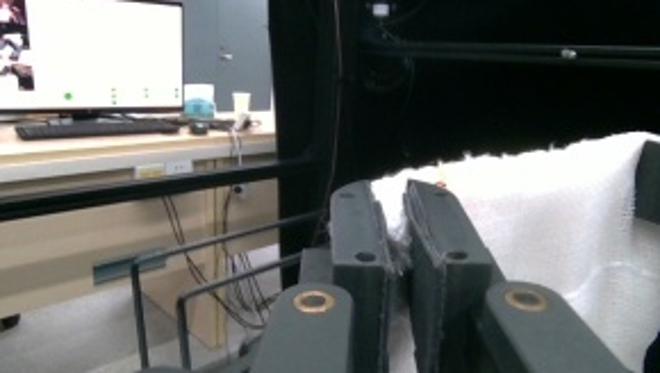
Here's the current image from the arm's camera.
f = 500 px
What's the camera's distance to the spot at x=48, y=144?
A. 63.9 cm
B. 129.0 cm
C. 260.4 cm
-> B. 129.0 cm
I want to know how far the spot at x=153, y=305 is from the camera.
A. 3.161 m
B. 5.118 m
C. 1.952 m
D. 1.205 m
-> C. 1.952 m
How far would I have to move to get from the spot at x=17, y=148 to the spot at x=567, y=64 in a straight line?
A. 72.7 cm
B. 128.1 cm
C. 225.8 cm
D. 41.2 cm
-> B. 128.1 cm
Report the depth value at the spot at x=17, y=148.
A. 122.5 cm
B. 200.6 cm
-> A. 122.5 cm
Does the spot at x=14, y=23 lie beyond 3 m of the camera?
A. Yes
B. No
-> B. No
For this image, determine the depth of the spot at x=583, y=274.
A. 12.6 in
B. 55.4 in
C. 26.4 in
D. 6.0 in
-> D. 6.0 in
